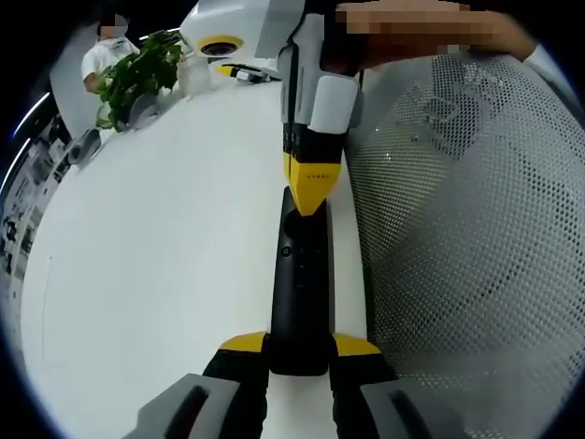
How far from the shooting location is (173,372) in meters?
0.099

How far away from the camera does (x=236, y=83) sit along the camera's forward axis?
432mm

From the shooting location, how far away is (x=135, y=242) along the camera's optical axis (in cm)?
16.8

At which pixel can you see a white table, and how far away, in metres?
(159, 258), 0.156 metres

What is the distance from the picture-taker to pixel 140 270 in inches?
5.88

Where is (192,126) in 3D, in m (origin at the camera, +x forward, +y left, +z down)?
(0.297, 0.181, -0.171)

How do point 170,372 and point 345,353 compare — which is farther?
point 170,372

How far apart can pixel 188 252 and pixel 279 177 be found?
0.116m

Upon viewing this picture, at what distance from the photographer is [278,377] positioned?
0.333ft

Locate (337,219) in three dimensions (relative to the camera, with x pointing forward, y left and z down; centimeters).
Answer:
(16.8, -3.9, 0.0)

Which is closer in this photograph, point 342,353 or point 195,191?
point 342,353

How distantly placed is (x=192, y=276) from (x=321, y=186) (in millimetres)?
125

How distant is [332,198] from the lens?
0.595ft

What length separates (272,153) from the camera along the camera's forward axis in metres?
0.226

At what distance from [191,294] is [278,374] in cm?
9.2

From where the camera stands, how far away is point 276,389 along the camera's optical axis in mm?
97

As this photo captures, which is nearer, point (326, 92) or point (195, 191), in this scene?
point (326, 92)

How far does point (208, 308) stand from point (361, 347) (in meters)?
0.112
